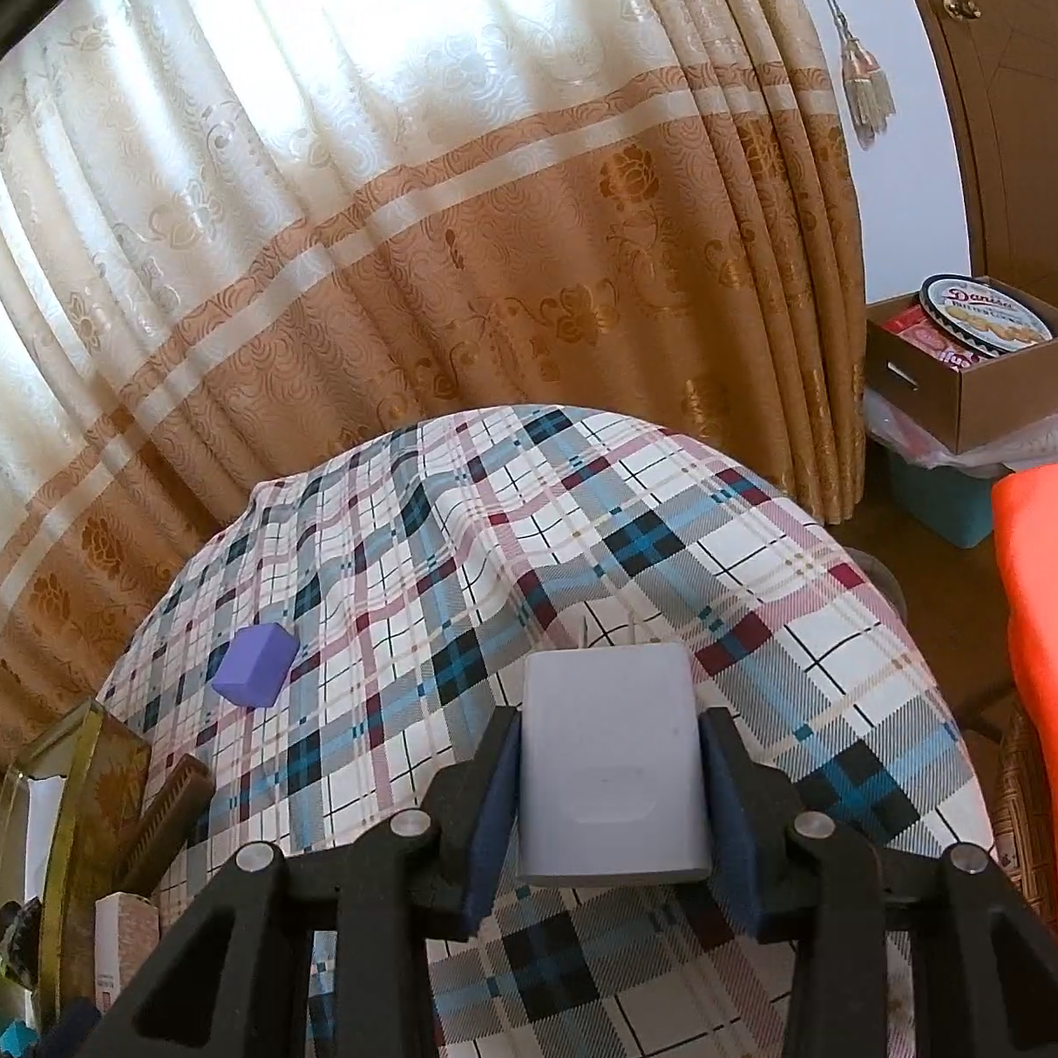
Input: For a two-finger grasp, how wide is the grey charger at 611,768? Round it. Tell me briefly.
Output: That'd be about 4cm.
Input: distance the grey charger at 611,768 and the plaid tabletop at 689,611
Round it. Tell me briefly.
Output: Best guess: 6cm.
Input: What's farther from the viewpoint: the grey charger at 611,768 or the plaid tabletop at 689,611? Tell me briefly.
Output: The plaid tabletop is further.
